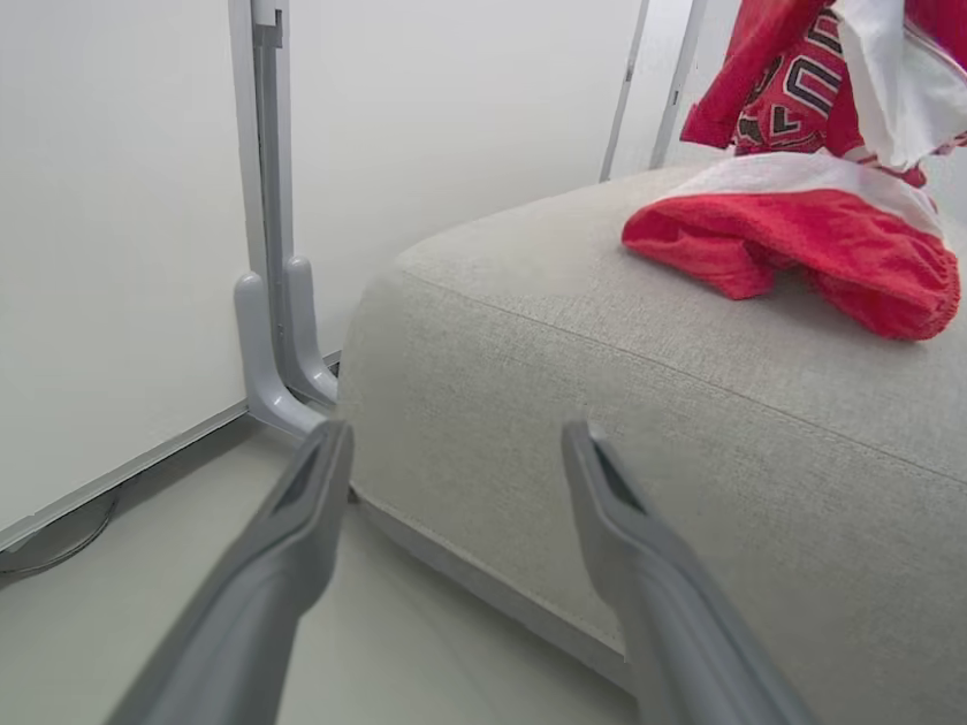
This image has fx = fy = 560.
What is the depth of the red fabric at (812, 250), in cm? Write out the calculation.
Real size ≈ 20.1 cm
Edges: (641, 208), (958, 287)
Apparent size = √((958 − 641)² + (287 − 208)²) = 327 px
Depth = focal length × real size / apparent size = 560 × 20.1 / 327 = 34.4 cm
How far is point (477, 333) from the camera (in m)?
0.403
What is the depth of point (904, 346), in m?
0.348
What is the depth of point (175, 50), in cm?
47.3
